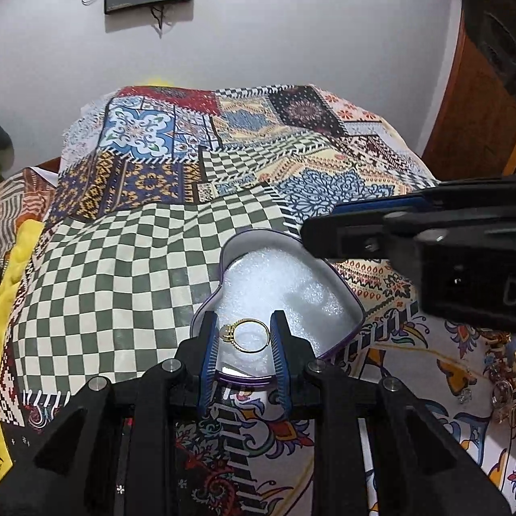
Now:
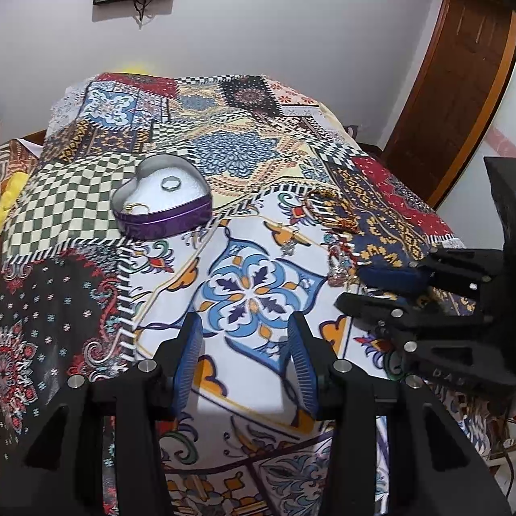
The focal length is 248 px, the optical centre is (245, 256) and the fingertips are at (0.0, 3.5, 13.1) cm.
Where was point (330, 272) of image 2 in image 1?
[493, 409]
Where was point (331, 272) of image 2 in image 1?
[493, 408]
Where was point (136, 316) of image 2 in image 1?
[271, 515]
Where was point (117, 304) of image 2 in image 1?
[238, 503]
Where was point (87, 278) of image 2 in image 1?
[179, 472]
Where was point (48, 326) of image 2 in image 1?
out of view
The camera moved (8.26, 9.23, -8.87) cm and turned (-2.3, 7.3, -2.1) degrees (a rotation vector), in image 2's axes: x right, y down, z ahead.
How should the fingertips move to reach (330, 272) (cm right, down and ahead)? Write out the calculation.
Match in image 1: (493, 409)
Lens distortion: too large to triangulate
Estimated depth ≈ 18.4 cm
Right of the camera ≈ 6.6 cm
Down from the camera ≈ 1.2 cm
Offset = (right, down, depth) - fingertips = (6.6, 1.2, 18.4) - (0.0, 3.5, 13.1) = (6.6, -2.3, 5.3) cm
Between the fingers? no
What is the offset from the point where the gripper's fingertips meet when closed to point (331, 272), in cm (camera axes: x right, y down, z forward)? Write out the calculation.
Match in image 1: (493, 408)
Lens distortion: too large to triangulate
Estimated depth ≈ 18.4 cm
Right of the camera ≈ 6.6 cm
Down from the camera ≈ 1.2 cm
Offset = (right, down, depth) - fingertips = (6.6, 1.2, 18.4) - (0.0, 3.5, 13.1) = (6.6, -2.3, 5.3) cm
Between the fingers? no
